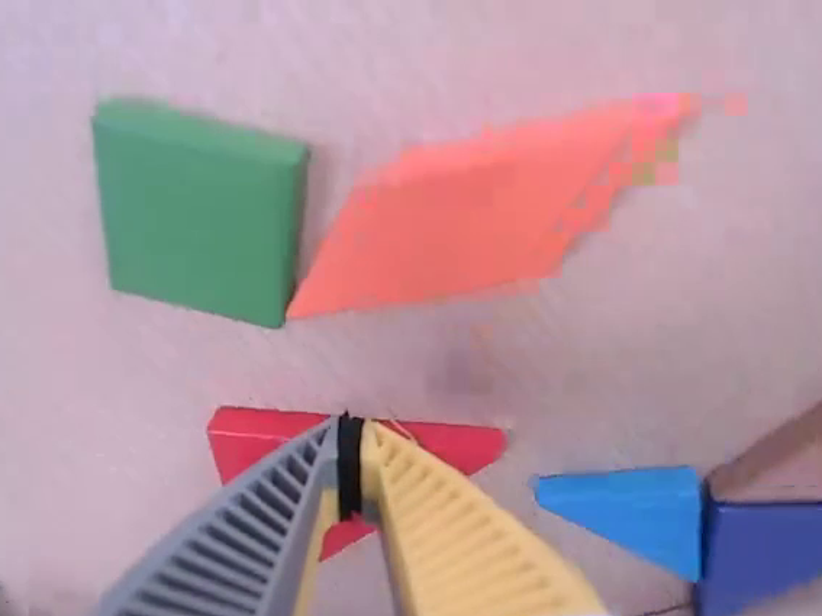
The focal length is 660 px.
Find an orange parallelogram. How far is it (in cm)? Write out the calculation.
Position in the image: (473, 205)
Edge pixels: (498, 128), (533, 280)
Span in pixels = √((533 - 498)² + (280 - 128)²) = 156 px
Real span ≈ 2.7 cm
Depth = focal length · real span / span in pixels = 660 · 2.7 / 156 = 11.4 cm
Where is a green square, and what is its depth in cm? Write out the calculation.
Position in the image: (199, 210)
Edge pixels: (99, 187), (300, 236)
Span in pixels = √((300 - 99)² + (236 - 187)²) = 207 px
Real span ≈ 3.5 cm
Depth = focal length · real span / span in pixels = 660 · 3.5 / 207 = 11.2 cm
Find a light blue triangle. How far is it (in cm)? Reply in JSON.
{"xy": [625, 512], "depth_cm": 14.2}
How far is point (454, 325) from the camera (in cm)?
12.5
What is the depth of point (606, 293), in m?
0.115
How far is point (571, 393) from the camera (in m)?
0.130
